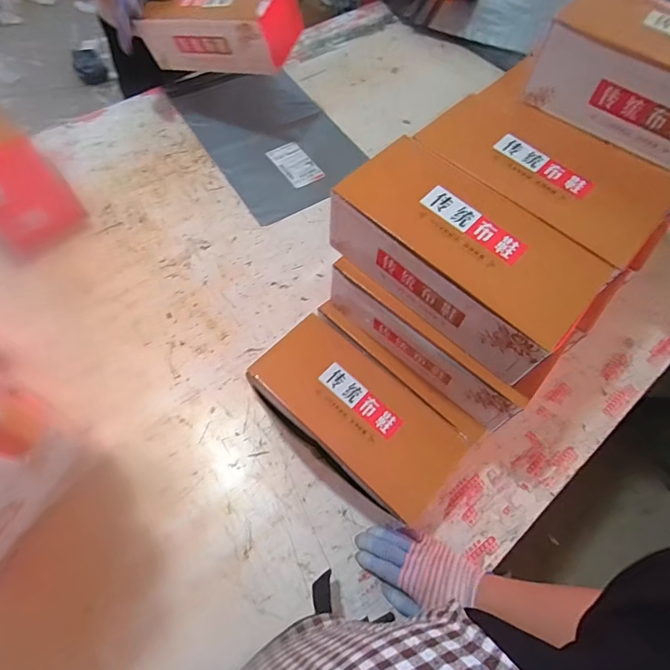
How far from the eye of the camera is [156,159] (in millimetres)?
951

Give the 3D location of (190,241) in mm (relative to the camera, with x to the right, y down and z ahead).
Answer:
(-285, -184, 849)

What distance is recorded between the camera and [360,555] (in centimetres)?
60.3

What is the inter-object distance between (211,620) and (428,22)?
4.819ft

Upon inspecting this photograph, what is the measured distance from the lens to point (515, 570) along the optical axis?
1.399 meters

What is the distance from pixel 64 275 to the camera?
0.798 m

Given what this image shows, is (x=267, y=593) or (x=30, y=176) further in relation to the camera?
(x=30, y=176)

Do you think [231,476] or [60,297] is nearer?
[231,476]

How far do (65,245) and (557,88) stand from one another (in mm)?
873

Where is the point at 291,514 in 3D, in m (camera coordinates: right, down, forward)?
(-0.063, 0.257, 0.637)

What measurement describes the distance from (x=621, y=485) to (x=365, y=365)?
133.2 centimetres

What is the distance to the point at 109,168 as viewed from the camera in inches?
37.17

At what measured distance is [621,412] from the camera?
28.77 inches

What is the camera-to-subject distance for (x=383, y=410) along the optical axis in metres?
0.607

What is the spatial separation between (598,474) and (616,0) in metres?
1.430

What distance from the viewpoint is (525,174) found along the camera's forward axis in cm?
52.7

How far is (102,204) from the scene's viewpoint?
2.921 feet

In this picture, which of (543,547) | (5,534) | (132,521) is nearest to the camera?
(5,534)

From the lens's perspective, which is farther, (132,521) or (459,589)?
(132,521)

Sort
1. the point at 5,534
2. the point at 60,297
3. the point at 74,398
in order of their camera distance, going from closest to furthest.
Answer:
the point at 5,534 < the point at 74,398 < the point at 60,297

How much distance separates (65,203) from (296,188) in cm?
44.3

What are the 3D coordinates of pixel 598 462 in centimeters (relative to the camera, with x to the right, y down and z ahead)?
(90.1, 43.3, 150.6)

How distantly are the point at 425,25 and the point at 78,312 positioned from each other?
3.916 ft
